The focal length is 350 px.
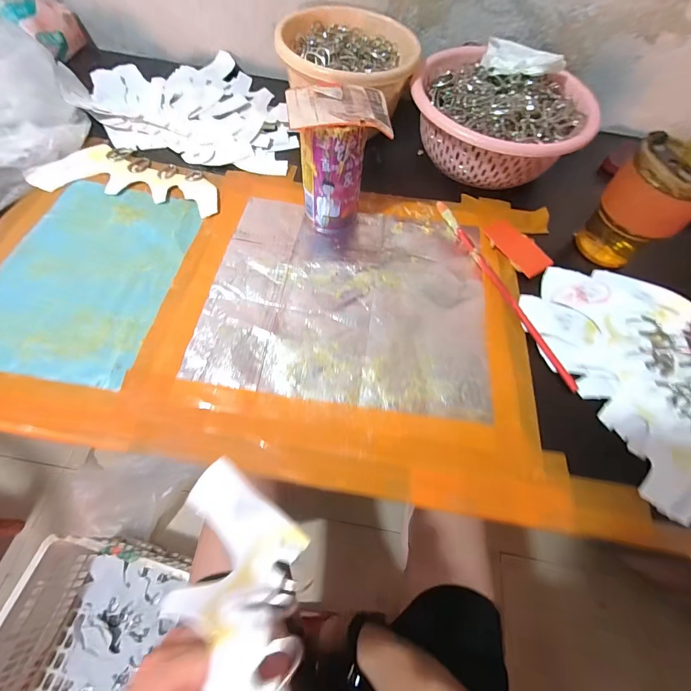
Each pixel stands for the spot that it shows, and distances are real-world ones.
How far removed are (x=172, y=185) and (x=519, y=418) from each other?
0.46 m

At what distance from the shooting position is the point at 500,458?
302mm

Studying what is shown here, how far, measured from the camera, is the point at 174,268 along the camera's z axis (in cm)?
36.8

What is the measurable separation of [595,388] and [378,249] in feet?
0.85

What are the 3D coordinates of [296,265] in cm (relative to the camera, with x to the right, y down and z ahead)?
(-5.3, -8.6, 37.7)

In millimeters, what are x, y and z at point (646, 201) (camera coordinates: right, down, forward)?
(304, -145, 352)

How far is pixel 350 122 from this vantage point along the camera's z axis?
30.5cm

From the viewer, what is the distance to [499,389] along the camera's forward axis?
1.086ft

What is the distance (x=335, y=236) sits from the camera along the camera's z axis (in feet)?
1.34

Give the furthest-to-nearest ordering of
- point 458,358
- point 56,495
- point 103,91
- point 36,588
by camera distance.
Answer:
point 56,495 > point 36,588 > point 103,91 > point 458,358

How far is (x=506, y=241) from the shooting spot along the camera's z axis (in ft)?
1.38

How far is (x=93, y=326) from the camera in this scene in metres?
0.33

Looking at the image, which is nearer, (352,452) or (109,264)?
(352,452)

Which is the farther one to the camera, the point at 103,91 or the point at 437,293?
the point at 103,91

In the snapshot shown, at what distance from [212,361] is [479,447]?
0.25 m

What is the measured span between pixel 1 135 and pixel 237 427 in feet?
1.42

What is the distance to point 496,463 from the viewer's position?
11.77 inches

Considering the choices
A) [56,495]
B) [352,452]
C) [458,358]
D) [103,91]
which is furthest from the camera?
[56,495]

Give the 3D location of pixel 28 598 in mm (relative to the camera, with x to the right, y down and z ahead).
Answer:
(-591, 472, 648)

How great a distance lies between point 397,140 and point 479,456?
423mm

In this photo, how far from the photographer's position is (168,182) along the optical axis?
42.5 centimetres

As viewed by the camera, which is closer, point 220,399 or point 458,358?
point 220,399

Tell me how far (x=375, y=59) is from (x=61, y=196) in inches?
16.86
